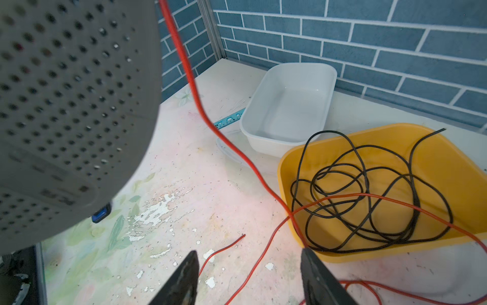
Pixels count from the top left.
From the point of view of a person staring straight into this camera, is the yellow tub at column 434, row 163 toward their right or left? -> left
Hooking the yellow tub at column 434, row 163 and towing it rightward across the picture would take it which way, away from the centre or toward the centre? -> away from the centre
